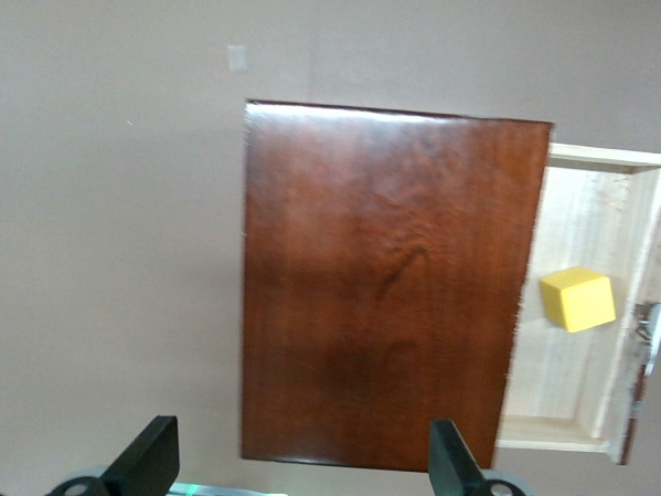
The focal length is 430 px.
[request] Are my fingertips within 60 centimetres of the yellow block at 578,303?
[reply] yes
